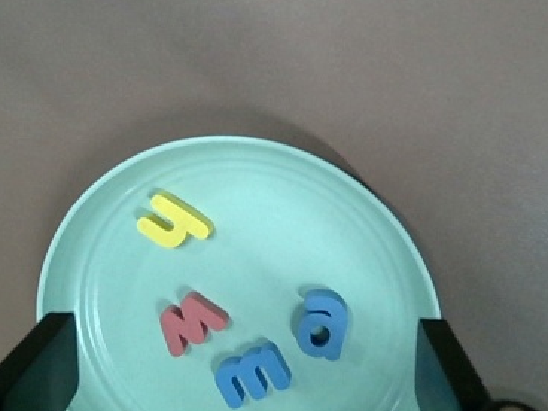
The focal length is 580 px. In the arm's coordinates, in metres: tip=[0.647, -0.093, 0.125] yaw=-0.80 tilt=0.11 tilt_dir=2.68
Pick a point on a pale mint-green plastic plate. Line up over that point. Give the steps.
Pale mint-green plastic plate: pixel (301, 227)
Spot straight below the gripper: (291, 220)
Offset right in the image ~ 0.005 m
Offset up in the image ~ -0.003 m
Image right, in the arm's axes = (cos(yaw), sin(yaw)) = (cos(-0.80), sin(-0.80)) = (0.697, -0.717)
Image up, in the arm's axes = (-sin(yaw), cos(yaw)) = (0.717, 0.697)
Move = offset right * image right + offset up * image up = 0.005 * (0.697, -0.717) + (-0.003) * (0.717, 0.697) = (0.001, -0.006) m
Goal = tip + move = (0.647, -0.093) + (0.001, -0.006) = (0.648, -0.099) m
Length of the move = sqrt(0.001**2 + (-0.006)**2) = 0.006 m
Lined up to begin with (within 0.02 m)? 0.006 < 0.02, so yes
